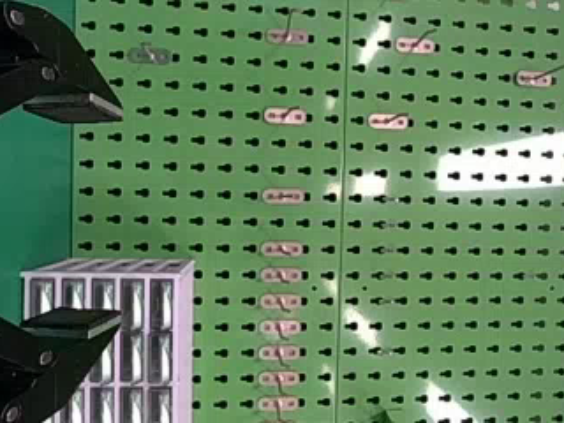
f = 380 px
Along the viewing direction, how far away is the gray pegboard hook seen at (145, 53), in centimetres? 66.8 centimeters
